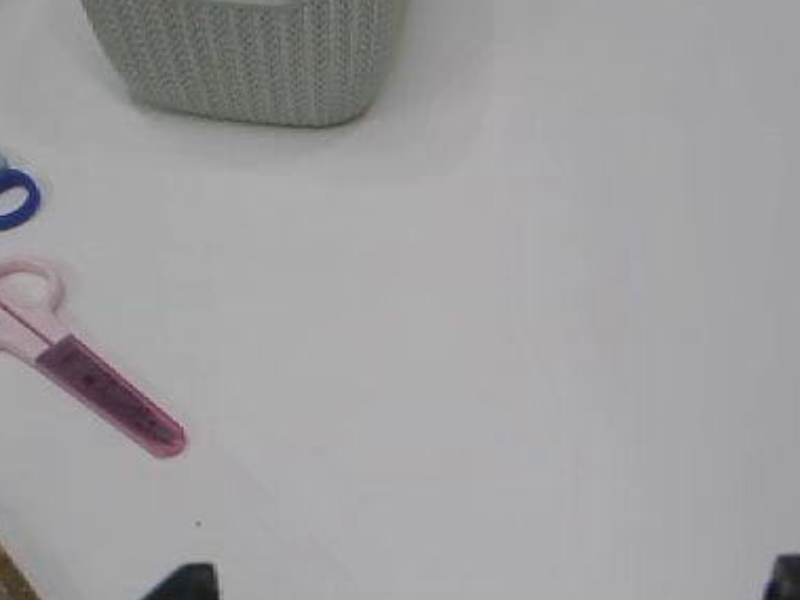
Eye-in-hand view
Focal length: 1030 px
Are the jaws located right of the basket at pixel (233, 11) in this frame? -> yep
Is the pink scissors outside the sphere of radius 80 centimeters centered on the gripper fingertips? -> nope
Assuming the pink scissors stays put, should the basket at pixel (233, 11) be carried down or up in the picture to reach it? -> down
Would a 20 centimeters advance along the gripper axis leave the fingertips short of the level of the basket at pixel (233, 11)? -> yep
